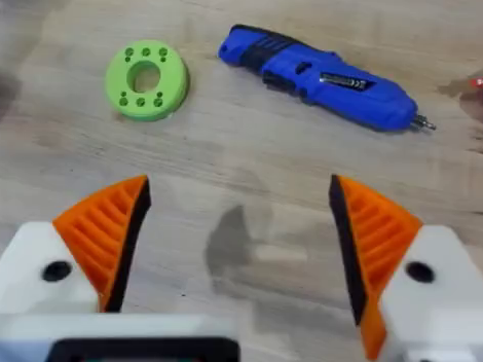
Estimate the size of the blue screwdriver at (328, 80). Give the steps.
True size ≈ 21.8 cm
Opposite edges: (224, 41), (427, 118)
Size in pixels = √((427 − 224)² + (118 − 41)²) = 217 px
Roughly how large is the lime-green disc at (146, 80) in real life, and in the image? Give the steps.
True size ≈ 9.0 cm
Opposite edges: (105, 80), (187, 80)
Size in pixels = 187 − 105 = 82 px
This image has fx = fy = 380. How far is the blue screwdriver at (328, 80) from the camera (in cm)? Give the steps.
Distance from the camera = focal length × true size / size in pixels = 380 × 21.8 / 217 = 38.2 cm
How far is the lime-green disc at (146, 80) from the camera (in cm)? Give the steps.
Distance from the camera = focal length × true size / size in pixels = 380 × 9.0 / 82 = 41.7 cm
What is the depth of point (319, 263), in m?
0.373
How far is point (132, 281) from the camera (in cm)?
38.9
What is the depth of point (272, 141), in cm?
39.8
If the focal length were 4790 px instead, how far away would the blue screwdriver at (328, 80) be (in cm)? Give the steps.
Distance from the camera = focal length × true size / size in pixels = 4790 × 21.8 / 217 = 481.2 cm
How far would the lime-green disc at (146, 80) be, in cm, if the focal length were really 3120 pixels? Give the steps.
Distance from the camera = focal length × true size / size in pixels = 3120 × 9.0 / 82 = 342.4 cm
